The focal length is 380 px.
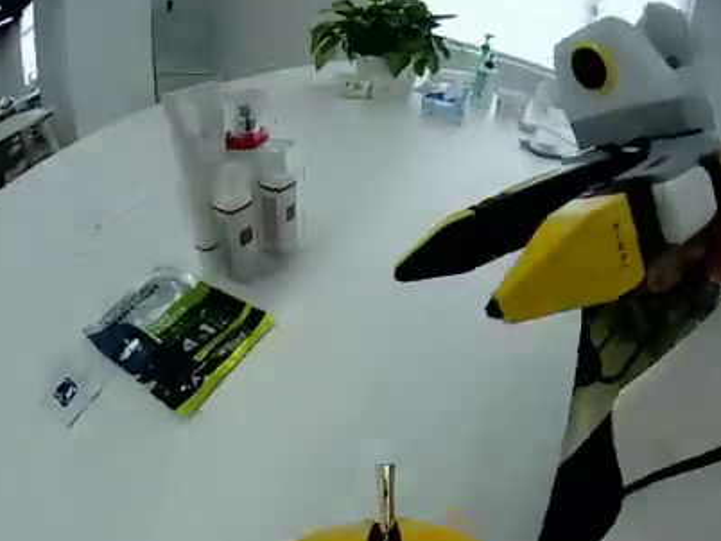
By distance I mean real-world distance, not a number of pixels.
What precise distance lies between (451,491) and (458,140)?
2.345 feet

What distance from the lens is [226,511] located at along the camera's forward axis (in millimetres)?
187

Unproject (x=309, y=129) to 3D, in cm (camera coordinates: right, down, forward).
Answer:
(-10.2, -28.5, 72.0)

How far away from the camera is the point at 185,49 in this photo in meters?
2.580

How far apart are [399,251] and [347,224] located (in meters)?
0.074

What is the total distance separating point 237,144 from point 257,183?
0.041 m

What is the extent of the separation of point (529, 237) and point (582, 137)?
0.065m

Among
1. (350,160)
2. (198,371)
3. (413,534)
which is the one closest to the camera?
(413,534)

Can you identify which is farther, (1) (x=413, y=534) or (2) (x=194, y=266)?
(2) (x=194, y=266)

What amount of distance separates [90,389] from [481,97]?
123.7cm

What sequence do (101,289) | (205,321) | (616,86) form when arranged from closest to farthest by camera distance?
(616,86)
(205,321)
(101,289)

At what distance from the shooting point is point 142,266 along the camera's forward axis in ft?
1.195

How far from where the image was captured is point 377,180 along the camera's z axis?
54.6 centimetres

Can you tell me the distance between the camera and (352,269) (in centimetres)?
37.7

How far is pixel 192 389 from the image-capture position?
252 mm

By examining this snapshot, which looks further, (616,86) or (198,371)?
(198,371)

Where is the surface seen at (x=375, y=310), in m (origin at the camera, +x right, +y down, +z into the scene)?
(0.013, 0.036, 0.334)

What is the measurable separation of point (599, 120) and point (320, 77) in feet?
4.187

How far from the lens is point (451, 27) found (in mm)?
1969

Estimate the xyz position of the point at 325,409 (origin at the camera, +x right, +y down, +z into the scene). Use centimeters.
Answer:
(-2.5, 9.7, 25.3)

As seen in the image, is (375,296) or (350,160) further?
(350,160)

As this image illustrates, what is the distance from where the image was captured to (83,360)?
10.34 inches

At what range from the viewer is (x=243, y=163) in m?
0.307
